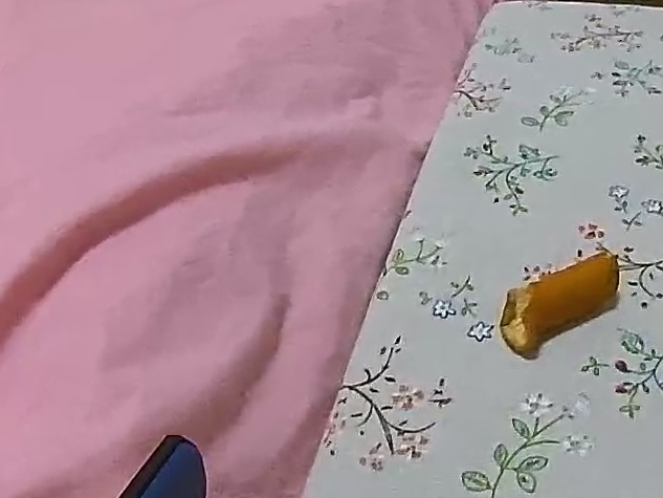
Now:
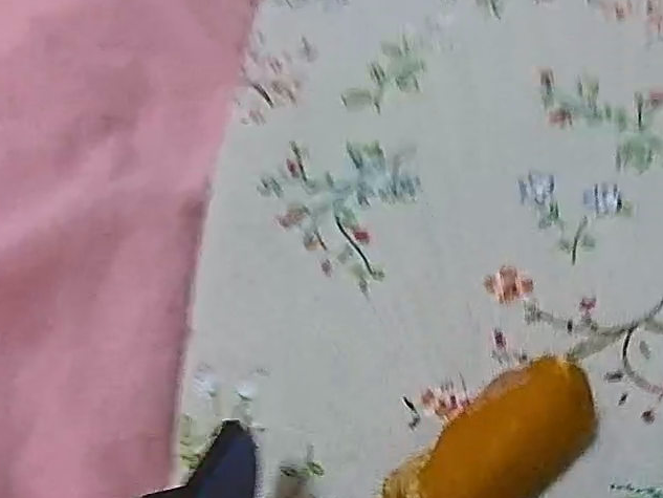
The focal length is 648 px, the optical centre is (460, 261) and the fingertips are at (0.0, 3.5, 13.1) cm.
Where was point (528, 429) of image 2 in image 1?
[585, 285]
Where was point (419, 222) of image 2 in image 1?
[551, 192]
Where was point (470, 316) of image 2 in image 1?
[568, 239]
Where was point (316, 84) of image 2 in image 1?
[506, 105]
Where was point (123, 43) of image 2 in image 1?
[382, 41]
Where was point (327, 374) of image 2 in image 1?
[486, 247]
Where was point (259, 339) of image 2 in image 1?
[451, 222]
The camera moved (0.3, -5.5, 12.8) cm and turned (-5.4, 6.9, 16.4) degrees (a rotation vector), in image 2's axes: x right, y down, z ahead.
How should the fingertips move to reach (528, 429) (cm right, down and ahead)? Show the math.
Same point in image 1: (585, 285)
Lens distortion: small
Without the rotation = (585, 285) rotated by (5.4, -6.9, -16.4) degrees = (500, 200)
Parallax in y = 200 - 429 = -229 px
Pixels from centre = 200 - 261 = -61 px
Depth = (focal length * move down - pixels from centre * move ahead) / parallax = (648 * (-5.5) - (-61) * 12.8) / (-229) = (-3564 - (-780.8)) / (-229) = -2783.2 / (-229) = 12.2 cm
Right of the camera = (x - centre x) * depth / focal length = (528 - 460) * 12.2 / 648 = 1.3 cm
Down from the camera = (y - centre y) * depth / focal length = (429 - 261) * 12.2 / 648 = 3.2 cm
Offset = (right, down, depth) - fingertips = (1.3, 3.2, 12.2) - (0.0, 3.5, 13.1) = (1.3, -0.3, -0.9) cm
Would the fingertips close on that exact spot? yes
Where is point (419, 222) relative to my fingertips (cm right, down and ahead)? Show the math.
Same point in image 1: (551, 192)
Lens distortion: small
Without the rotation = (551, 192) rotated by (5.4, -6.9, -16.4) degrees = (442, 119)
Parallax in y = 119 - 222 = -103 px
Pixels from centre = 119 - 261 = -142 px
Depth = (focal length * move down - pixels from centre * move ahead) / parallax = (648 * (-5.5) - (-142) * 12.8) / (-103) = (-3564 - (-1817.6)) / (-103) = -1746.4 / (-103) = 17.0 cm
Right of the camera = (x - centre x) * depth / focal length = (419 - 460) * 17.0 / 648 = -1.1 cm
Down from the camera = (y - centre y) * depth / focal length = (222 - 261) * 17.0 / 648 = -1.0 cm
Offset = (right, down, depth) - fingertips = (-1.1, -1.0, 17.0) - (0.0, 3.5, 13.1) = (-1.1, -4.5, 3.9) cm
Would the fingertips close on that exact spot? no
